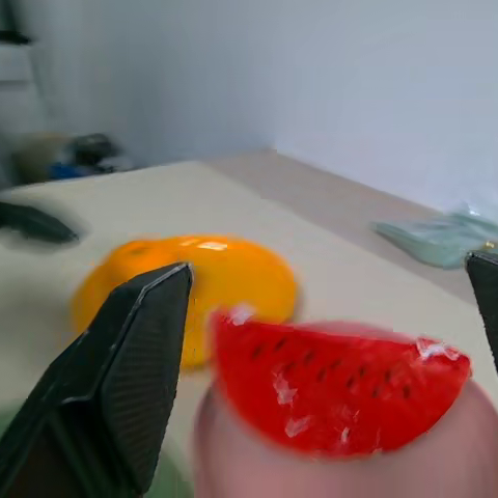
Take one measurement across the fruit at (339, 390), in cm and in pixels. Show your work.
Actual size ≈ 13.5 cm
Edges: (217, 381), (456, 399)
Apparent size = √((456 - 217)² + (399 - 381)²) = 240 px
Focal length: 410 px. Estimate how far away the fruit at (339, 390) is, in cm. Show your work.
Depth = focal length · actual size / apparent size = 410 · 13.5 / 240 = 23.1 cm
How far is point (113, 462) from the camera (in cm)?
6.2
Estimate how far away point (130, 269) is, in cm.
33.1
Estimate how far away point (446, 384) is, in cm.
22.9
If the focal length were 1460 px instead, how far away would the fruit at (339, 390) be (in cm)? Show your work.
Depth = focal length · actual size / apparent size = 1460 · 13.5 / 240 = 82.1 cm
